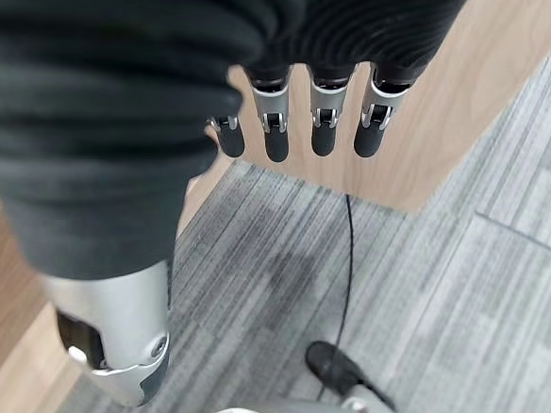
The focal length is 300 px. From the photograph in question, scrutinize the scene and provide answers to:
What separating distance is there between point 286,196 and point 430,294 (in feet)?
1.146

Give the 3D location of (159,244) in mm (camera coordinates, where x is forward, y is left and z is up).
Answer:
(69, 27, -9)

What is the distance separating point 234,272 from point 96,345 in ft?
1.894

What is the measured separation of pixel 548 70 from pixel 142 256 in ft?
3.212

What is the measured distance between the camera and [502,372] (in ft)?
1.734

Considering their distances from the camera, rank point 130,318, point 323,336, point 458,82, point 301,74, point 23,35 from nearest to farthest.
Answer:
point 23,35 < point 130,318 < point 458,82 < point 301,74 < point 323,336

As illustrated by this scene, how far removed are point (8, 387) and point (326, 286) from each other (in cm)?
65.1

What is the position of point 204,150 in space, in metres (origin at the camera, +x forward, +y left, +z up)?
(0.064, 0.015, 0.012)

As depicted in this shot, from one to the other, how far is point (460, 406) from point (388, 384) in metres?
0.125

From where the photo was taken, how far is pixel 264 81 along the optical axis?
12.6cm

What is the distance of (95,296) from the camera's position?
0.064 meters

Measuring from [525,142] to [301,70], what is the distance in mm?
589

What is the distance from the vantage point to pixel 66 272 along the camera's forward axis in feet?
0.195

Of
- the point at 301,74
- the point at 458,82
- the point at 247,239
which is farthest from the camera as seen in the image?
the point at 247,239

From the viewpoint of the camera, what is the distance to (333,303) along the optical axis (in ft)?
1.949

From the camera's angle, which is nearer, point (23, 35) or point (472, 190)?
point (23, 35)

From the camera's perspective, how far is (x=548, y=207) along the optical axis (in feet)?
2.010

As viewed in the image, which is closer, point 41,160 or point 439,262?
point 41,160

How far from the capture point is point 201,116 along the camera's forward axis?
0.060 m

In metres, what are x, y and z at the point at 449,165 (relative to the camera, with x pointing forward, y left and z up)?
(0.415, -0.235, 0.055)

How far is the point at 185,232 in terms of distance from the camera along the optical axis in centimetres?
67.6

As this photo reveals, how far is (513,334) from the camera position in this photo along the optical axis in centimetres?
54.6

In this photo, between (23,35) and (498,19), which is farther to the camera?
(498,19)
